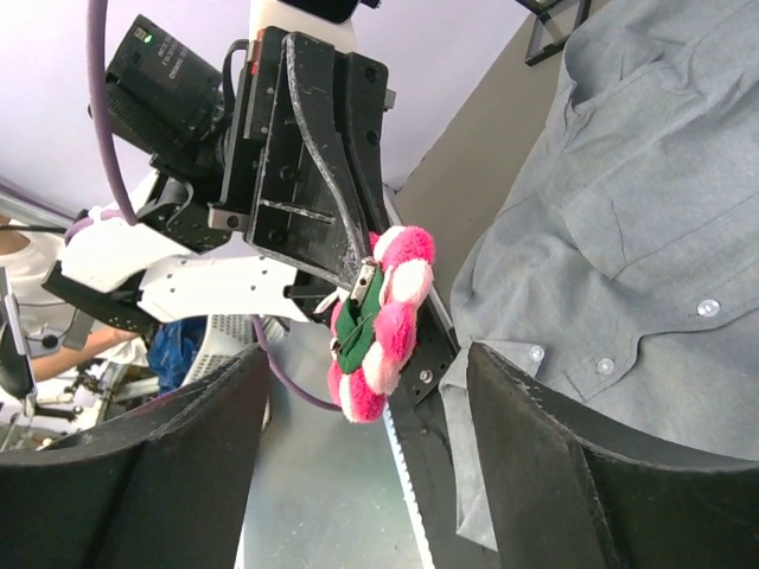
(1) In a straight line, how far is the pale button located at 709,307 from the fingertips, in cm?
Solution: 24.8 centimeters
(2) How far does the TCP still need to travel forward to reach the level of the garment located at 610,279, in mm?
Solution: 146 millimeters
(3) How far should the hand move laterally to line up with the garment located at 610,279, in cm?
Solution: 17.6 centimeters to the right
